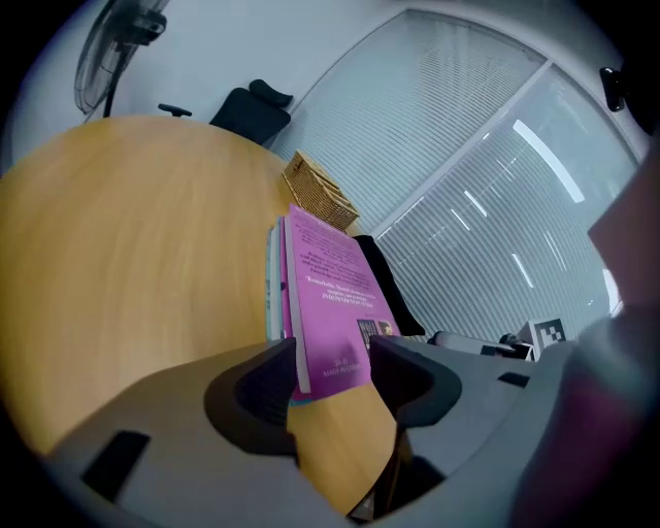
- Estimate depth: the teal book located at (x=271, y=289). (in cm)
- 17.2cm
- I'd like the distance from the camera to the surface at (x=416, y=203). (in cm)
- 56.8cm
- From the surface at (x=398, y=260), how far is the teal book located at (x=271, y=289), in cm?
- 58.2cm
